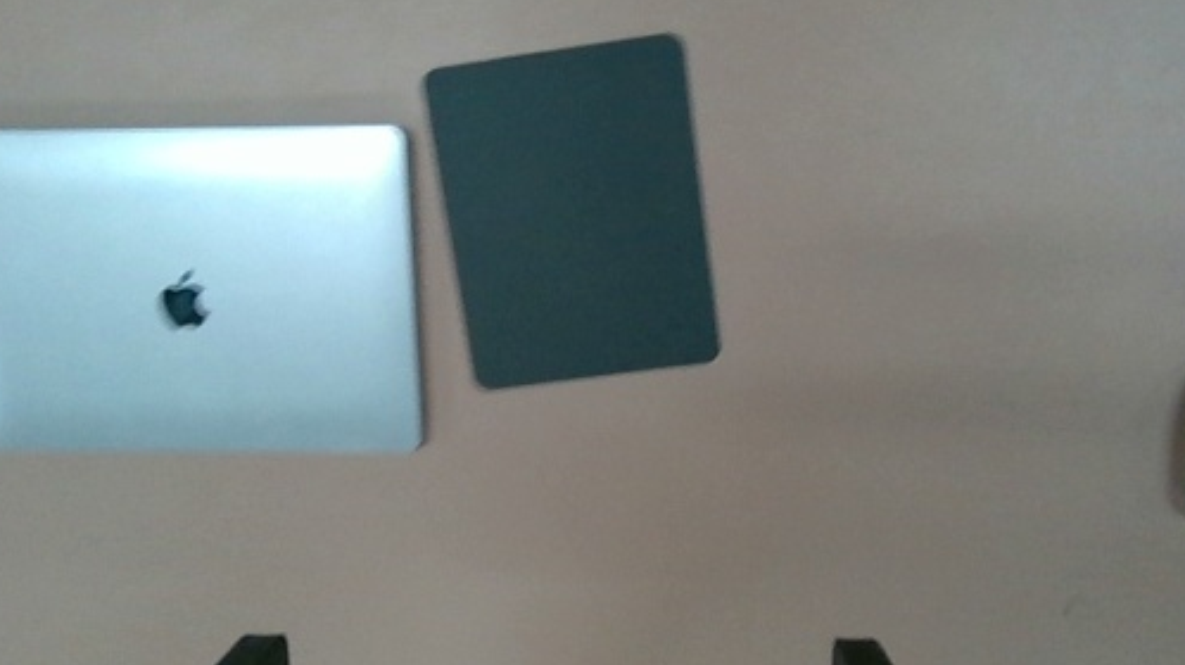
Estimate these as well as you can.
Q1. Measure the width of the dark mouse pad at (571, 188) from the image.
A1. It's about 15.8 cm across.

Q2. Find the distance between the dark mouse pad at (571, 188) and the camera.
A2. The dark mouse pad at (571, 188) sits about 57.8 cm away.

